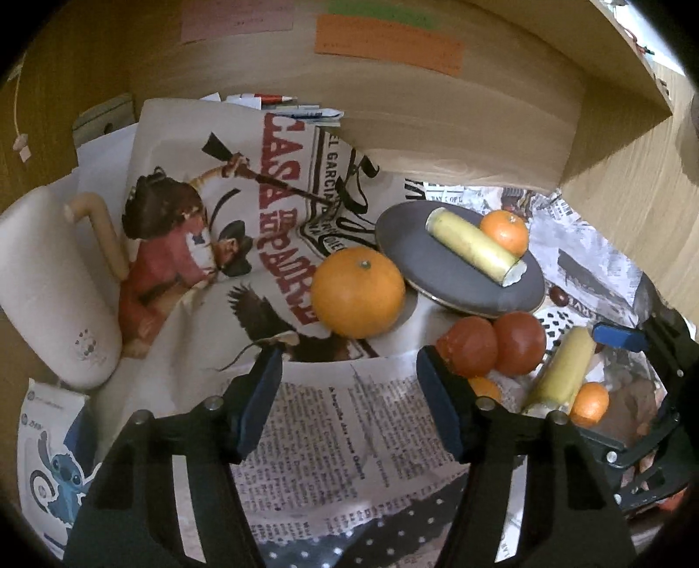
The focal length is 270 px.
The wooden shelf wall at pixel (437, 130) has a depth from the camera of fourteen inches.
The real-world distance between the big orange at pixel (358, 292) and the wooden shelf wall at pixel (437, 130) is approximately thirteen inches.
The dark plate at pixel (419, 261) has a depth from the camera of ten inches.
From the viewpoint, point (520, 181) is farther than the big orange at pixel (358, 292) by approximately ten inches.
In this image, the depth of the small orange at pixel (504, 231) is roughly ten inches.
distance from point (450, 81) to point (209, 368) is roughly seventeen inches
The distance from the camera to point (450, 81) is eleven inches.
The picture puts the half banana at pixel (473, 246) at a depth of ten inches.
